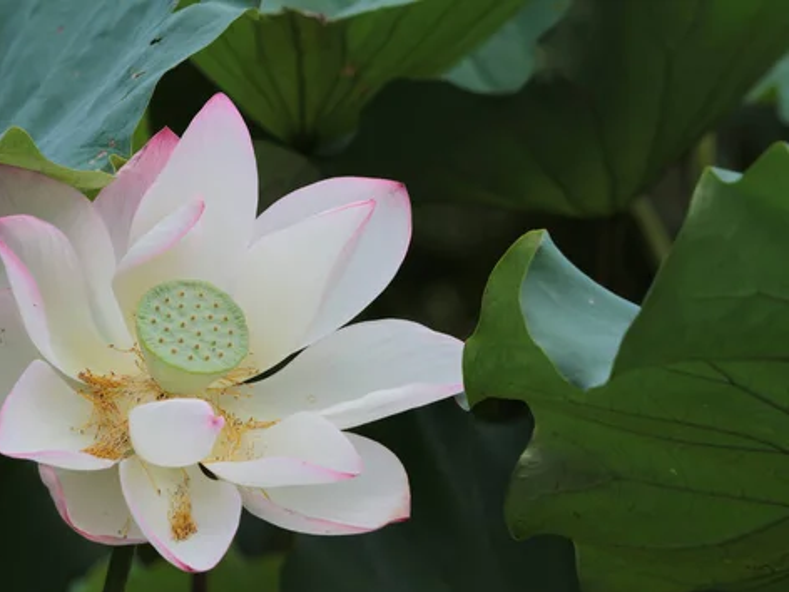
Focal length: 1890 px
[INFO] the white petal at (358,375) overall length: 3 in
[INFO] depth reading for the yellow stamen at (183,512): 24 in
[INFO] depth at the green stem at (651,228): 47 in
[INFO] est. length of the yellow stamen at (183,512): 1 in
